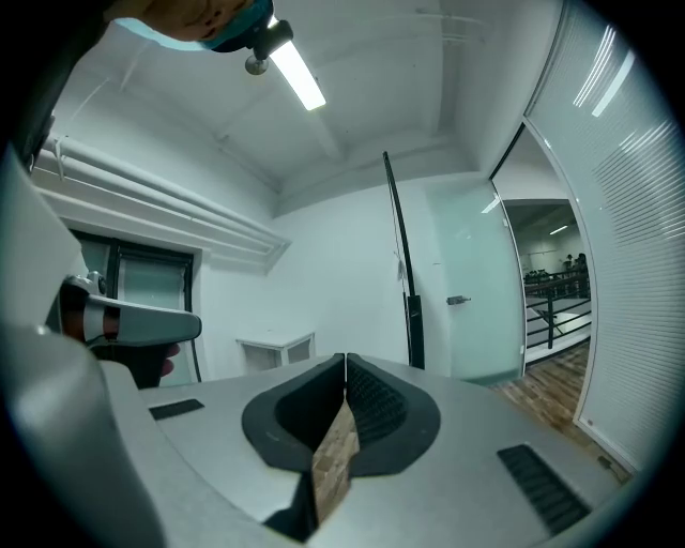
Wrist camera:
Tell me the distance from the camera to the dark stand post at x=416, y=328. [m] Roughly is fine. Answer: 0.4
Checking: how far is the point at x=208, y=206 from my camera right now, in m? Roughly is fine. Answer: 1.1
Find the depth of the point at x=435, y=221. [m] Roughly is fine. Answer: 1.7
